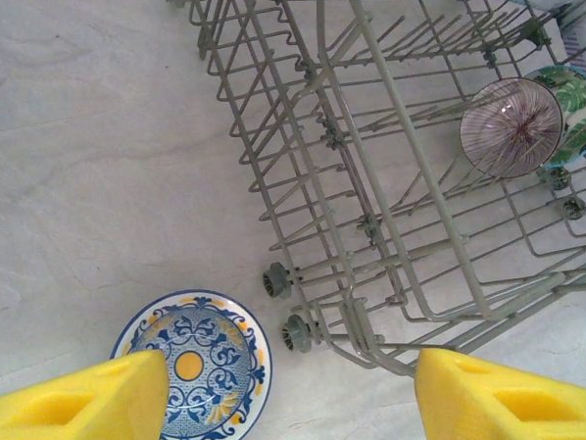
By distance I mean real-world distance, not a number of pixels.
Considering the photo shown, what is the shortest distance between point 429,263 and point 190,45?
0.37 m

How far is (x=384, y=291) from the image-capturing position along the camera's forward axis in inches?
16.69

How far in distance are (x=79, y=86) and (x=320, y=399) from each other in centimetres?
37.8

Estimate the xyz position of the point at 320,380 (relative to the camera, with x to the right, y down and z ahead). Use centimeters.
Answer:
(2.7, 15.5, 36.9)

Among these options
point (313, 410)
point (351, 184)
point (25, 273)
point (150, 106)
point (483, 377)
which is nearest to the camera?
point (483, 377)

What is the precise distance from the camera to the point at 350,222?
422mm

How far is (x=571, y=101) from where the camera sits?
0.45 m

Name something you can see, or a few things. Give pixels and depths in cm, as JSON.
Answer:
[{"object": "purple bowl", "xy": [509, 125], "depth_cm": 47.4}, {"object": "blue bowl", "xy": [190, 366], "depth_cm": 32.3}]

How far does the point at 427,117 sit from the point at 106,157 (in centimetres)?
37.5

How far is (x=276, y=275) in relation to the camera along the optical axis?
35.4 centimetres

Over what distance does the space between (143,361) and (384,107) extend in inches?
18.75

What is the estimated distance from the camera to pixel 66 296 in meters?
0.31

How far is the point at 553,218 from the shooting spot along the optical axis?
0.56m

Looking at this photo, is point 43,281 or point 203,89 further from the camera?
point 203,89

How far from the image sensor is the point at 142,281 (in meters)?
0.34

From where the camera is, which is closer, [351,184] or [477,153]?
[351,184]

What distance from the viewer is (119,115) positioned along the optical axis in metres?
0.37

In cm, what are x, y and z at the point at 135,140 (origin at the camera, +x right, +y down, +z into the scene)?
(-15.2, -7.7, 37.0)
